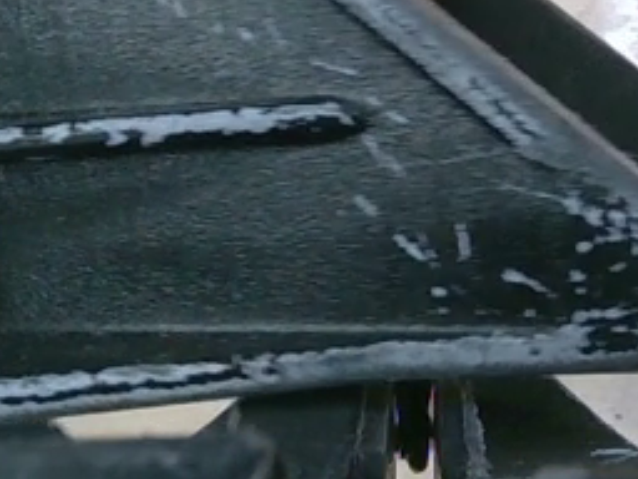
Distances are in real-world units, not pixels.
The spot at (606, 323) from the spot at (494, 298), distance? about 10mm
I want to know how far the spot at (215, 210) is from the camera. about 90mm
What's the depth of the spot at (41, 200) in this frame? about 95mm
